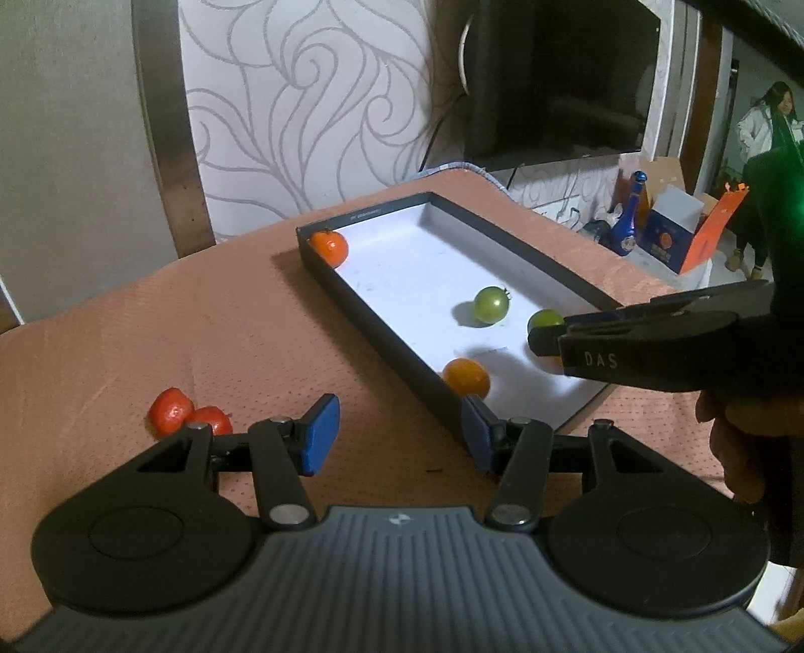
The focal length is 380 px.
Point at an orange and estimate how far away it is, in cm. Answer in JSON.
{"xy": [465, 375], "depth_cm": 23.4}
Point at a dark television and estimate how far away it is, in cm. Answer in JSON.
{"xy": [559, 76], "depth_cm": 64.0}
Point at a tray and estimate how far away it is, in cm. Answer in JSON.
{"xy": [422, 254], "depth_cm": 39.4}
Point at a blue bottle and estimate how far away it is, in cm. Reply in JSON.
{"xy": [621, 239], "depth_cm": 113.1}
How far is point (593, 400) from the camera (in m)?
0.212
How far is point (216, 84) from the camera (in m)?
0.393
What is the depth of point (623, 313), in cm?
15.7
